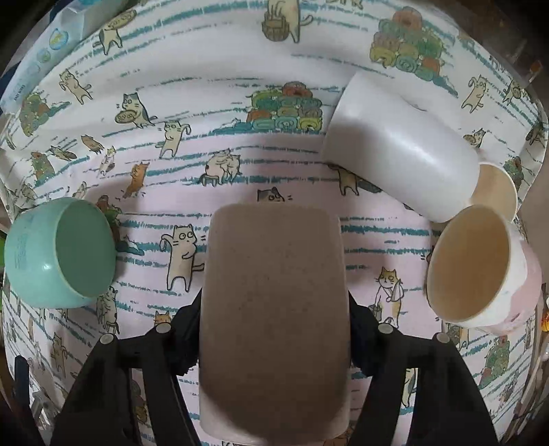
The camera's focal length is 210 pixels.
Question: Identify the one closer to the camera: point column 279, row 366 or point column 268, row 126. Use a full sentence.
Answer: Between point column 279, row 366 and point column 268, row 126, the lens is nearest to point column 279, row 366.

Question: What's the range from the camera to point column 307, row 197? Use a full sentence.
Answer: Looking through the camera, point column 307, row 197 is about 16 cm away.

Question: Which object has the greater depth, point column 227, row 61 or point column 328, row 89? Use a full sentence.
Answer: Of point column 227, row 61 and point column 328, row 89, the one farther from the camera is point column 328, row 89.

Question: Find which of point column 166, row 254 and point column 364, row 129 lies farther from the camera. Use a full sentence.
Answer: Comparing how far point column 166, row 254 and point column 364, row 129 are from the camera, the farther is point column 166, row 254.

